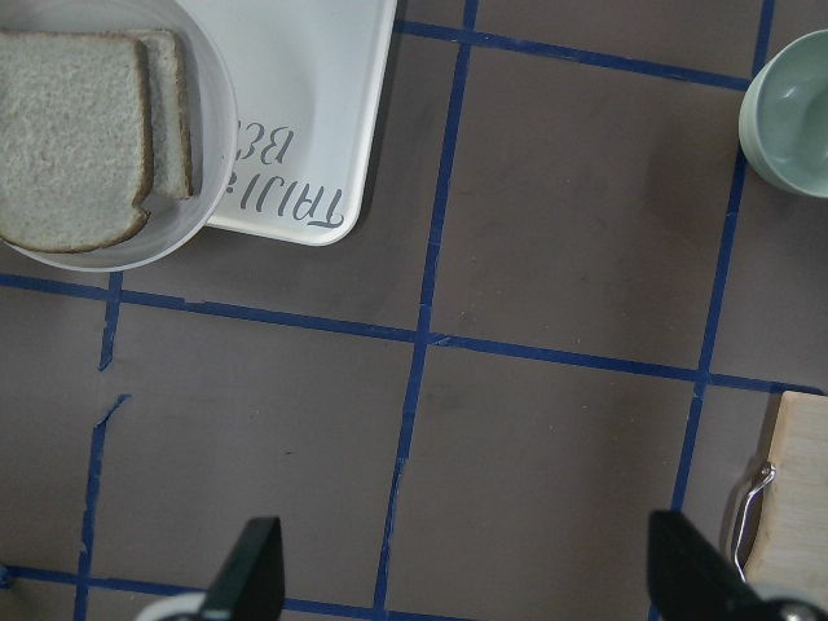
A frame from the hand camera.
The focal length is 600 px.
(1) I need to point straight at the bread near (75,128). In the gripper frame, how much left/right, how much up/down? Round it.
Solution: 22 centimetres left, then 15 centimetres up
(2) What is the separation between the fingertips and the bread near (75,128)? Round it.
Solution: approx. 34 centimetres
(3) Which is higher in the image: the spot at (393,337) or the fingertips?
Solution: the spot at (393,337)
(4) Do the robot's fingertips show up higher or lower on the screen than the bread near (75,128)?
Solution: lower
